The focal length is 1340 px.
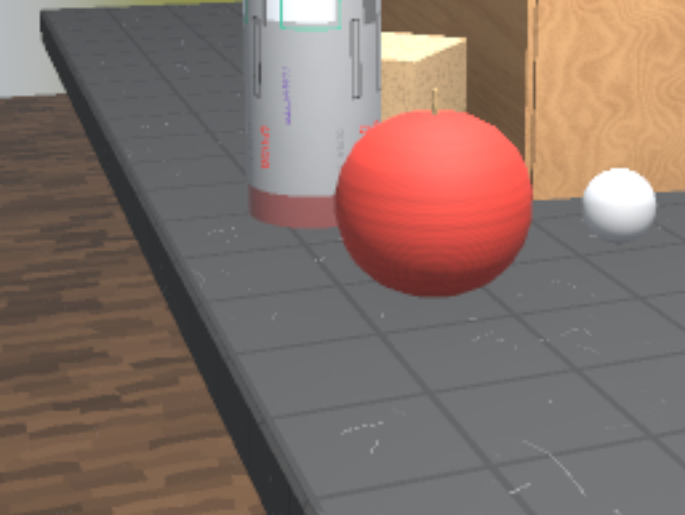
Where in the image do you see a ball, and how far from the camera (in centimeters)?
[619, 206], 56.9 centimeters

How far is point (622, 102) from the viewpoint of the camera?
25.35 inches

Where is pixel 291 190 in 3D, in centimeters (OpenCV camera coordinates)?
(-2.3, -3.0, 61.2)

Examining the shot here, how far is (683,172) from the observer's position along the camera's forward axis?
66.2 cm

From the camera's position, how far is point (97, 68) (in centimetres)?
97.4

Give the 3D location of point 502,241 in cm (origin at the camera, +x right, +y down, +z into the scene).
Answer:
(6.0, -0.6, 50.3)

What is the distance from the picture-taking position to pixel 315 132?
0.602 m

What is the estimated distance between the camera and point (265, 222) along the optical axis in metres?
0.626

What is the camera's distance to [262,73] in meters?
0.602

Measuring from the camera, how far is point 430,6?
0.823m

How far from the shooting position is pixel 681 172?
2.169ft
